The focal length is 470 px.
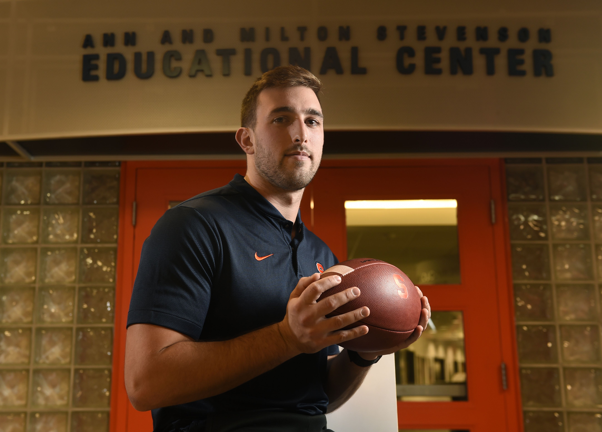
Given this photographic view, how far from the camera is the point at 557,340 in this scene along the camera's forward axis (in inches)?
93.4

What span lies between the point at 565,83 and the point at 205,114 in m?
1.71

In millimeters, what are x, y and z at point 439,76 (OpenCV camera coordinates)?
(654, -657, 2207)

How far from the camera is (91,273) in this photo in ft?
8.06

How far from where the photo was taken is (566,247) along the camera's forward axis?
2.47 m

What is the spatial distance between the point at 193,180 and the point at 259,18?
901mm

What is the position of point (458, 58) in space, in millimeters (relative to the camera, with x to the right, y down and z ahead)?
(745, -743, 2201)

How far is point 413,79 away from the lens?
7.23 feet

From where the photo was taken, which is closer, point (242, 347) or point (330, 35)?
point (242, 347)

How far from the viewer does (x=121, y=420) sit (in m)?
2.31

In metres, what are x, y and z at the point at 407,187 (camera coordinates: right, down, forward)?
(0.58, -0.16, 2.54)

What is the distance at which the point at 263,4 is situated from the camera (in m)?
2.23

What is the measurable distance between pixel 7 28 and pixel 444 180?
2.33 meters

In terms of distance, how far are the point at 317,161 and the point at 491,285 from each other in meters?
1.50

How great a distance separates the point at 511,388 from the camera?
233 centimetres

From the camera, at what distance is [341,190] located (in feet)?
8.28

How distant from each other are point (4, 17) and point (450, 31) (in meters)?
2.16

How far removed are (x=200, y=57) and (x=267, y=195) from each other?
111cm

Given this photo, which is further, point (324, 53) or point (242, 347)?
point (324, 53)

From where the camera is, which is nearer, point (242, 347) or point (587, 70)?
point (242, 347)

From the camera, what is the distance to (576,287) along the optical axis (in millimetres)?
2430
